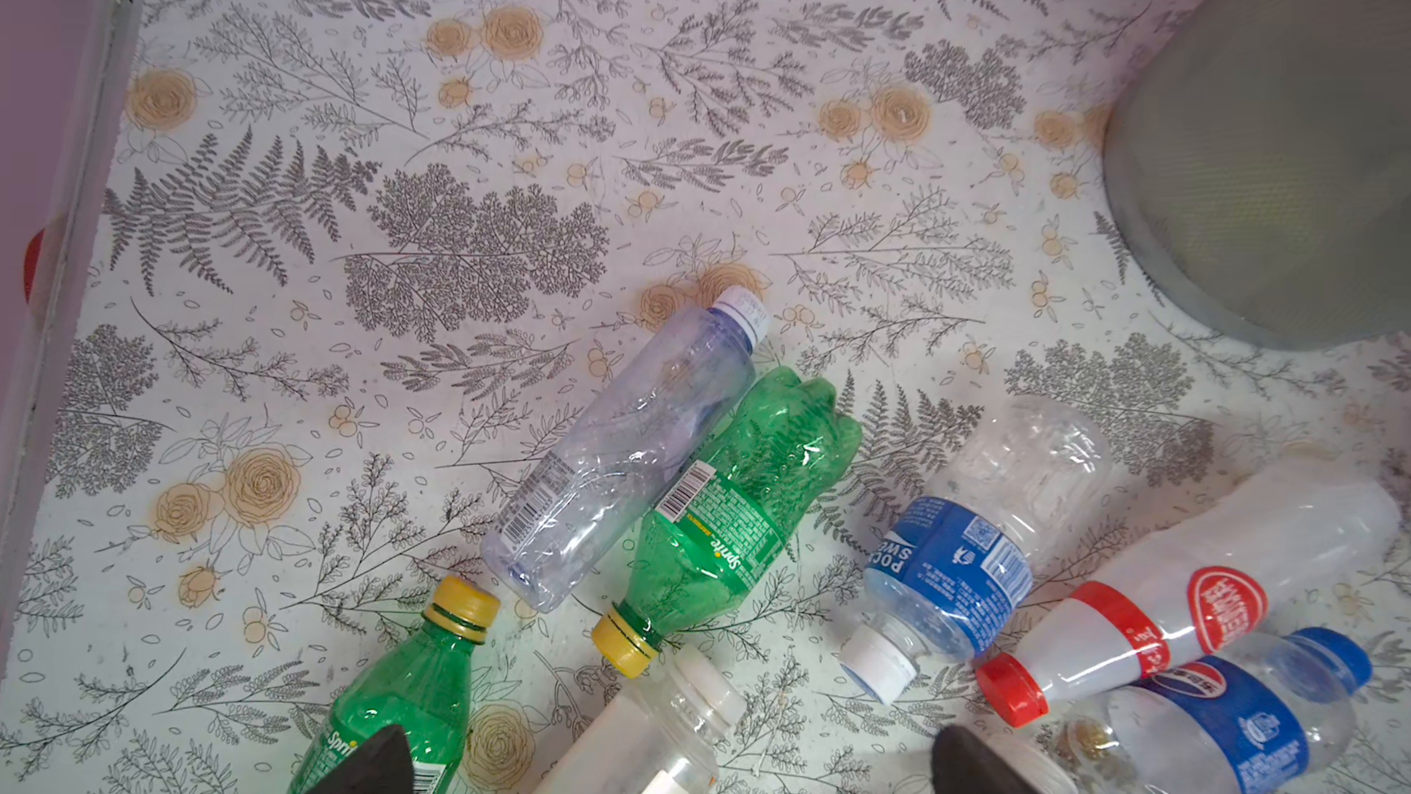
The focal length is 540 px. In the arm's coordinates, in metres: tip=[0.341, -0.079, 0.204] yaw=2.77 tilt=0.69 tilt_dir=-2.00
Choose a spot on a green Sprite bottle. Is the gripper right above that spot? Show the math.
Green Sprite bottle: pixel (733, 507)
Going straight down, the gripper lands at: (656, 647)
Gap right in the image ≈ 0.035 m
Gap up in the image ≈ 0.059 m
Image right, in the arm's axes = (cos(yaw), sin(yaw)) = (cos(2.77), sin(2.77)) = (-0.932, 0.363)
Image up, in the arm's axes = (-sin(yaw), cos(yaw)) = (-0.363, -0.932)
Move = gap right × image right + gap up × image up = 0.035 × (-0.932, 0.363) + 0.059 × (-0.363, -0.932) = (-0.054, -0.042) m
Goal = tip + move = (0.341, -0.079) + (-0.054, -0.042) = (0.287, -0.121) m
Distance to move = √((-0.054)² + (-0.042)²) = 0.068 m
Lined up (within 0.02 m)? 0.068 ≥ 0.02, so no
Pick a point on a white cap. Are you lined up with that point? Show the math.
White cap: pixel (877, 666)
Going straight down, the gripper lands at: (656, 647)
Gap right in the image ≈ 0.103 m
Gap up in the image ≈ -0.009 m
Image right, in the arm's axes = (cos(yaw), sin(yaw)) = (cos(2.77), sin(2.77)) = (-0.932, 0.363)
Image up, in the arm's axes = (-sin(yaw), cos(yaw)) = (-0.363, -0.932)
Move = gap right × image right + gap up × image up = 0.103 × (-0.932, 0.363) + (-0.009) × (-0.363, -0.932) = (-0.093, 0.046) m
Goal = tip + move = (0.341, -0.079) + (-0.093, 0.046) = (0.248, -0.033) m
Distance to move = √((-0.093)² + 0.046²) = 0.104 m
Lined up (within 0.02 m)? 0.104 ≥ 0.02, so no
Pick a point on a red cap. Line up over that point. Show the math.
Red cap: pixel (1004, 679)
Going straight down, the gripper lands at: (656, 647)
Gap right in the image ≈ 0.178 m
Gap up in the image ≈ -0.020 m
Image right, in the arm's axes = (cos(yaw), sin(yaw)) = (cos(2.77), sin(2.77)) = (-0.932, 0.363)
Image up, in the arm's axes = (-sin(yaw), cos(yaw)) = (-0.363, -0.932)
Move = gap right × image right + gap up × image up = 0.178 × (-0.932, 0.363) + (-0.020) × (-0.363, -0.932) = (-0.159, 0.083) m
Goal = tip + move = (0.341, -0.079) + (-0.159, 0.083) = (0.182, 0.004) m
Distance to move = √((-0.159)² + 0.083²) = 0.179 m
Already lined up (within 0.02 m)? 0.179 ≥ 0.02, so no
